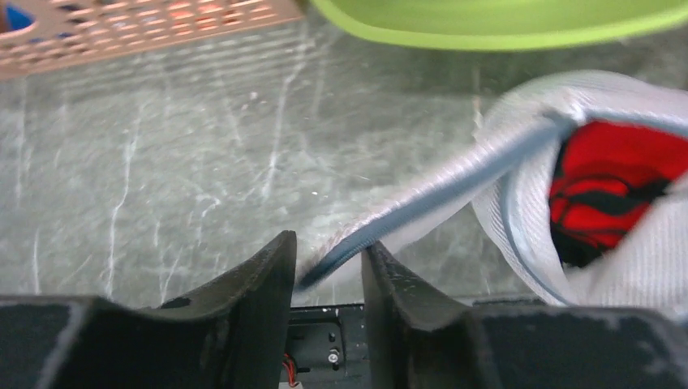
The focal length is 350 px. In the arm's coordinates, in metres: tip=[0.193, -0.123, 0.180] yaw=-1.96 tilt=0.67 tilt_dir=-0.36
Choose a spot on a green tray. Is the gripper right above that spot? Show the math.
Green tray: pixel (454, 24)
Where the gripper would land: (342, 174)
Gap right in the image ≈ 0.090 m
Gap up in the image ≈ 0.126 m
Image right, in the arm's axes = (cos(yaw), sin(yaw)) = (cos(-1.96), sin(-1.96)) = (-0.379, -0.925)
Image up, in the arm's axes = (-sin(yaw), cos(yaw)) = (0.925, -0.379)
Move = gap right × image right + gap up × image up = 0.090 × (-0.379, -0.925) + 0.126 × (0.925, -0.379) = (0.082, -0.131) m
Target = tip + move = (0.193, -0.123) + (0.082, -0.131) = (0.275, -0.254) m
Length of the move = √(0.082² + (-0.131)²) = 0.155 m
Lined up (within 0.02 m)? 0.155 ≥ 0.02, so no
